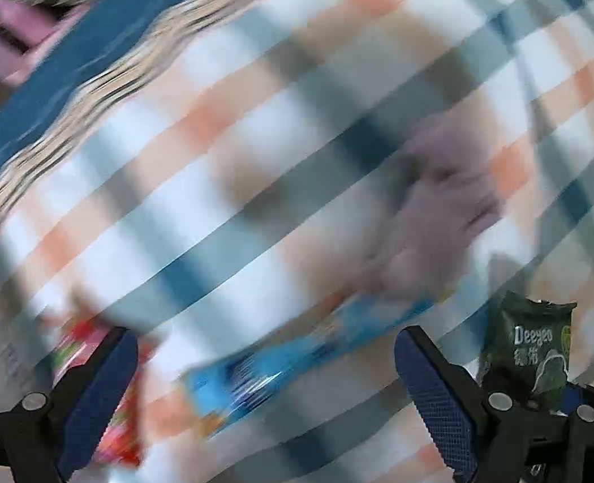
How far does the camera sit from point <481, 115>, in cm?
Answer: About 19.3cm from the camera.
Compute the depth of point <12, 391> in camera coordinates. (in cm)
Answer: About 18.1cm from the camera.
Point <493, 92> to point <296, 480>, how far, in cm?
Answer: Looks like 29.5cm.
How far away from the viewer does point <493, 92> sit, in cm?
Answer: 19.0cm from the camera.
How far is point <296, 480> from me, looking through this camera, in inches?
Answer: It's 7.9in away.
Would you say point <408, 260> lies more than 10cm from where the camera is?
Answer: Yes
